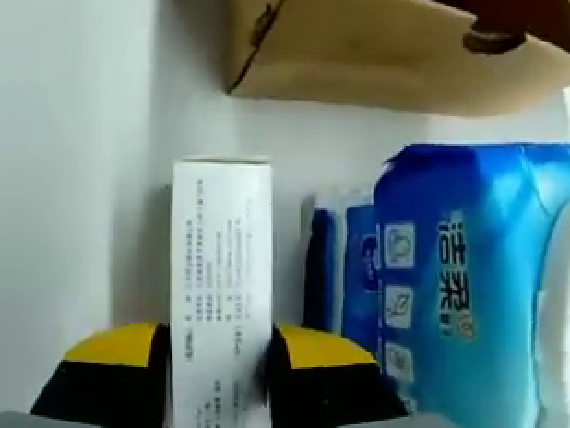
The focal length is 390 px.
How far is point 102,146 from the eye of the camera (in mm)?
150

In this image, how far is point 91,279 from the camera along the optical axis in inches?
5.79

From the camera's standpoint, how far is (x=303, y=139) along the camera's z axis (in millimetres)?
179

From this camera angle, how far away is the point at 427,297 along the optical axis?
101 millimetres

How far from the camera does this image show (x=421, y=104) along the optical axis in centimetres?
18.2

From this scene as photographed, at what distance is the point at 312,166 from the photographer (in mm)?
180

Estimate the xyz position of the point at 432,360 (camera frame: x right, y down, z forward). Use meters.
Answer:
(0.042, 0.042, 0.098)

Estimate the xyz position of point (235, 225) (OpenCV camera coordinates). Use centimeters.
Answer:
(-1.2, 0.3, 9.4)

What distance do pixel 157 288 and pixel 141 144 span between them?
62mm

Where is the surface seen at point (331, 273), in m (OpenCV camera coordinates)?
(0.020, 0.025, 0.160)

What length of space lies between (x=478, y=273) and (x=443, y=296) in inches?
0.56

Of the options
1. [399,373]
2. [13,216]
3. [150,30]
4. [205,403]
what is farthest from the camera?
[150,30]

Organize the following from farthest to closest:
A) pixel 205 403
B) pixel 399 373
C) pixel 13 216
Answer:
1. pixel 13 216
2. pixel 399 373
3. pixel 205 403

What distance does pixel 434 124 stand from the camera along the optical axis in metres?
0.206

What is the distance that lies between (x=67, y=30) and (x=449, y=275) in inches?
7.12

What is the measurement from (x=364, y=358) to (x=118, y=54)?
0.155 m

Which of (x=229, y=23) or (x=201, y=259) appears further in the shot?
(x=229, y=23)

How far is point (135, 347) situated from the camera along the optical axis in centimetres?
8.8

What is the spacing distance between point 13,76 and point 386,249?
0.170 meters

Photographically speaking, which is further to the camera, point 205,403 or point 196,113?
point 196,113

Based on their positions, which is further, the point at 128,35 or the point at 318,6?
the point at 128,35

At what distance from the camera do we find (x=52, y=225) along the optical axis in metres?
0.142

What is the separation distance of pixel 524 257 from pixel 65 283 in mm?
161
